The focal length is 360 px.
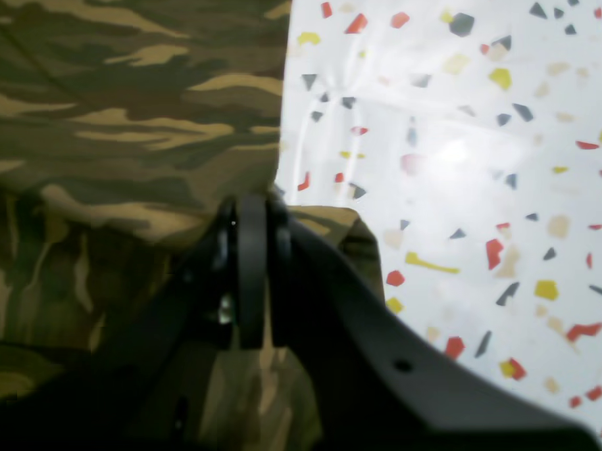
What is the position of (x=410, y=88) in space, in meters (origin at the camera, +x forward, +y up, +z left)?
(0.206, 0.075, -0.059)

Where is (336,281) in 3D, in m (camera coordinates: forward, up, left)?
(0.077, -0.012, -0.007)

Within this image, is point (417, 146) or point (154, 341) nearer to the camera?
point (154, 341)

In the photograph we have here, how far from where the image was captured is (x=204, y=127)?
0.190m

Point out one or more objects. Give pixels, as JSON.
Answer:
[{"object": "shirt", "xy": [67, 121]}]

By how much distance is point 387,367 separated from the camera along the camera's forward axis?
0.058m

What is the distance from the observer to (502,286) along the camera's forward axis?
0.665ft

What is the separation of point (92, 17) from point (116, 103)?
0.058 meters

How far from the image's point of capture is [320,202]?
194mm

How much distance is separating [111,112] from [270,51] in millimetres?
94

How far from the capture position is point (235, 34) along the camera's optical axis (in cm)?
20.3

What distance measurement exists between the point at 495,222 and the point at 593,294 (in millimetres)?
63

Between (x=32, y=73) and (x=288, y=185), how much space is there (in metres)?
0.158

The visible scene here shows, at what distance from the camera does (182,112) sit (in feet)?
0.628

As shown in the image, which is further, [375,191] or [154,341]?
[375,191]

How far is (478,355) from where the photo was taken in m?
0.197

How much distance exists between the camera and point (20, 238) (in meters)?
0.162
